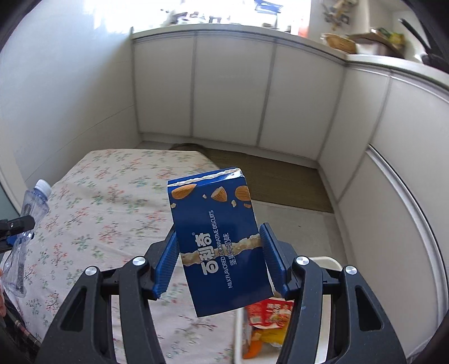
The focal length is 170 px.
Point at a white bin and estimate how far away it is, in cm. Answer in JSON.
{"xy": [328, 263], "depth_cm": 27.6}
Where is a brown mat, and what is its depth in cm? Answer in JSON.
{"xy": [269, 179], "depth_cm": 89.5}
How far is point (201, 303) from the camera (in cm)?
9.1
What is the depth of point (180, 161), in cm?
49.2
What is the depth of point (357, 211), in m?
0.494
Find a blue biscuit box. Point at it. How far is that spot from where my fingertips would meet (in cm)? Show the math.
Where the fingertips would meet: pixel (221, 233), depth ≈ 12.9 cm
Blue biscuit box: pixel (222, 241), depth ≈ 10.2 cm
Forward = object depth - fingertip depth = 10.2 - 12.9 = -2.7 cm
Right of the fingertips ≈ 0.0 cm
Down from the fingertips ≈ -0.2 cm
Distance = sqrt(forward^2 + right^2 + down^2) = sqrt((-2.7)^2 + 0.0^2 + (-0.2)^2) = 2.7 cm
